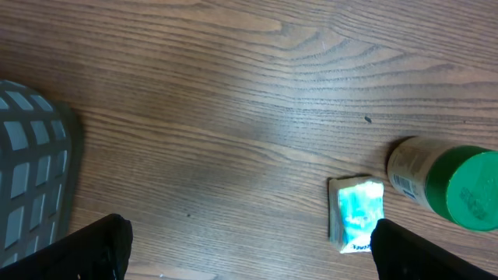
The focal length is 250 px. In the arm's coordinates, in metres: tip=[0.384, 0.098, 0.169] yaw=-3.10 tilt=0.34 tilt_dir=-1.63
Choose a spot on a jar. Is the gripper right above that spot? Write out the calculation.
Jar: at (441, 171)
Where the gripper would land: (243, 152)
Offset right in the image ≈ 0.158 m
Offset up in the image ≈ -0.002 m
Image right, in the arm's axes = (cos(yaw), sin(yaw)) = (cos(-3.10), sin(-3.10)) = (-0.999, -0.042)
Image up, in the arm's axes = (-sin(yaw), cos(yaw)) = (0.042, -0.999)
Move = offset right * image right + offset up * image up = 0.158 * (-0.999, -0.042) + (-0.002) * (0.042, -0.999) = (-0.158, -0.005) m
Target = tip + move = (0.384, 0.098) + (-0.158, -0.005) = (0.226, 0.093) m
Length of the move = sqrt((-0.158)^2 + (-0.005)^2) = 0.158 m
Lined up (within 0.02 m)? 0.158 >= 0.02, so no
